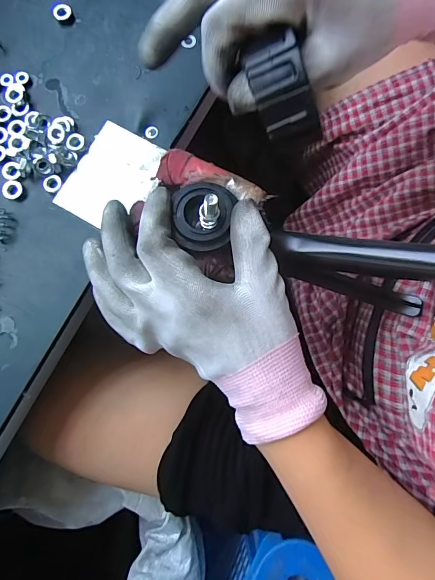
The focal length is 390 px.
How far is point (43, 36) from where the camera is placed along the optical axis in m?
0.285

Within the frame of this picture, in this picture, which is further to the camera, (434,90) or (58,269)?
(434,90)

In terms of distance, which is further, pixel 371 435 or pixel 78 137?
pixel 371 435

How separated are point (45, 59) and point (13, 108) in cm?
4.9

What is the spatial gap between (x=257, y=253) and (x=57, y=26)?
24.9cm

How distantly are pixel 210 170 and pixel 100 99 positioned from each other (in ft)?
0.376

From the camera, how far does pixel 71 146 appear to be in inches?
10.53

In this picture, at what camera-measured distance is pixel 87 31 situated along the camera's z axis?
287mm

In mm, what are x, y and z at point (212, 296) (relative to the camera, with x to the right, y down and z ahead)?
(-3, 3, 210)

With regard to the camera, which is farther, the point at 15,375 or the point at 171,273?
the point at 15,375

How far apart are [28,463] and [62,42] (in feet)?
1.177

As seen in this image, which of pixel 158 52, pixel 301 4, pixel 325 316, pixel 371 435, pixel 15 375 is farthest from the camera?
pixel 325 316

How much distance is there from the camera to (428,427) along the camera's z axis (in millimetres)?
231

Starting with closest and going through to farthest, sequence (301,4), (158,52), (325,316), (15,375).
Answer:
(301,4) < (158,52) < (15,375) < (325,316)

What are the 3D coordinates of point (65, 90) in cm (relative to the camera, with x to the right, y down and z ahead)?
(-11.7, -15.4, 28.1)

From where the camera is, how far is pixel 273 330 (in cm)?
22.0

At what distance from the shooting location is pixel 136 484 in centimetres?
32.9

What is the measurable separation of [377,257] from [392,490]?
153 millimetres

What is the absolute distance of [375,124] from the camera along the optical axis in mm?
374

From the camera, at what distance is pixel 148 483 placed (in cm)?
32.9

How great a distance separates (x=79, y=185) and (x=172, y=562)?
343 millimetres

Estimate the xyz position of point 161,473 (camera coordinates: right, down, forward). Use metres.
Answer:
(-0.045, 0.146, 0.323)

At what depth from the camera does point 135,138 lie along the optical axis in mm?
273
